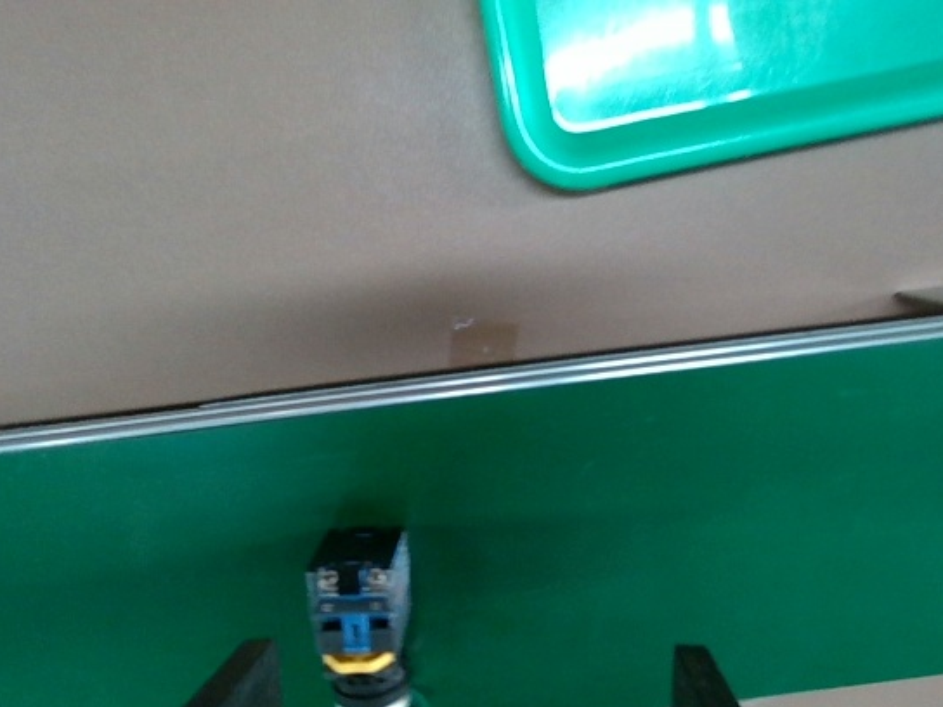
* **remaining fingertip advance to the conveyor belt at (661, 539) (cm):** 9
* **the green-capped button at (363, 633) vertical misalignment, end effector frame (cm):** 2 down
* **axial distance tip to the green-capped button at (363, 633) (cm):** 6
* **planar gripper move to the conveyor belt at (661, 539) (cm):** 6 right, 0 up
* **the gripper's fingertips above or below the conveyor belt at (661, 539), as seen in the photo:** below
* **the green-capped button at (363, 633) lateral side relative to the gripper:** left
